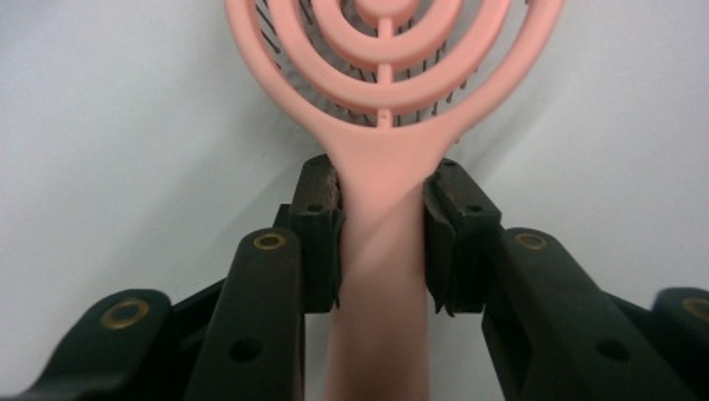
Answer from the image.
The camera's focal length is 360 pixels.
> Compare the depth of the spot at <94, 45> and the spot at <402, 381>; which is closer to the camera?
The spot at <402, 381>
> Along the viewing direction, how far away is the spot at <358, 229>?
Approx. 87 mm
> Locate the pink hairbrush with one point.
<382, 101>
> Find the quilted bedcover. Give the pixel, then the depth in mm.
No quilted bedcover in this image
